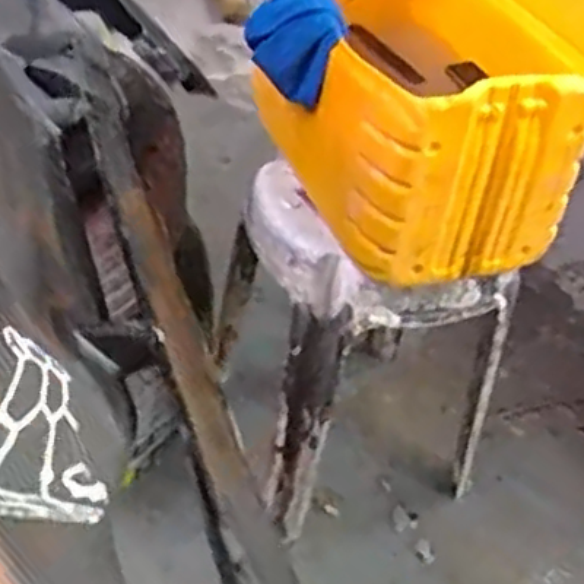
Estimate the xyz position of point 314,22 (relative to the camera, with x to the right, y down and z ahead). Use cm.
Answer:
(2.3, -27.7, 91.3)

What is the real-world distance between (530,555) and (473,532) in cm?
8.1

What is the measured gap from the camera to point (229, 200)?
2.009 m

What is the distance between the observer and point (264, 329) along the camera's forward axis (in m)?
1.500

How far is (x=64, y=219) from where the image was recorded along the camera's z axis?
74.6 centimetres

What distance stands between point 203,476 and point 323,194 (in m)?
0.478

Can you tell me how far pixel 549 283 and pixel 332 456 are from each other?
62.3 centimetres

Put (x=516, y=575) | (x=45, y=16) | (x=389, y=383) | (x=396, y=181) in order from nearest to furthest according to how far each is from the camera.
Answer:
(x=396, y=181)
(x=45, y=16)
(x=516, y=575)
(x=389, y=383)

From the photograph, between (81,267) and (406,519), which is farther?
(406,519)

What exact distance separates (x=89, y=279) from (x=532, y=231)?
1.540 ft

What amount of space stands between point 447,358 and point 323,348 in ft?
1.608

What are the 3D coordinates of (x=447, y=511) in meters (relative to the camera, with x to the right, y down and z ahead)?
(0.223, 0.311, 1.340)

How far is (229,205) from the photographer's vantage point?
1996 millimetres

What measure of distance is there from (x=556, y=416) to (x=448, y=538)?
1.037 feet

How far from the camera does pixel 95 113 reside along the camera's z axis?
2.897 ft

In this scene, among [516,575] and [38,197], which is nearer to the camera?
[38,197]

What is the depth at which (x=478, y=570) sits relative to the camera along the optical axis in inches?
49.85

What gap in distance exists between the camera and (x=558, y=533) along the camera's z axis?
4.356ft

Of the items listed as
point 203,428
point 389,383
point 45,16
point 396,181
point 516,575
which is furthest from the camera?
point 389,383

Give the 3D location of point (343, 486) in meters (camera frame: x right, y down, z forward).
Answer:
(0.074, 0.275, 1.332)

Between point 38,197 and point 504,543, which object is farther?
point 504,543

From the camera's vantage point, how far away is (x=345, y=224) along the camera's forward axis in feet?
3.090

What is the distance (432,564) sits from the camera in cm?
125.8
